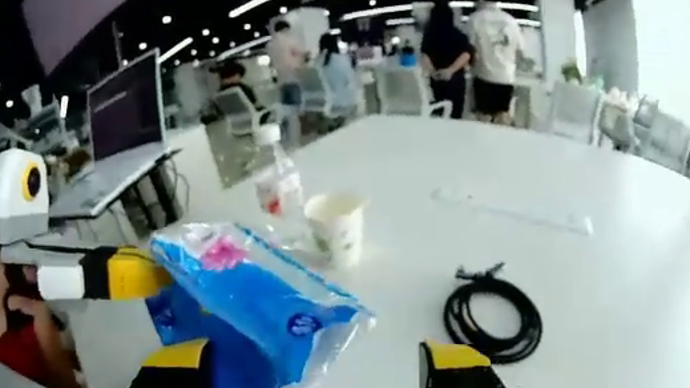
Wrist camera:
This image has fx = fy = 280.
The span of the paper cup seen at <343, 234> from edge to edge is 6.1 cm.
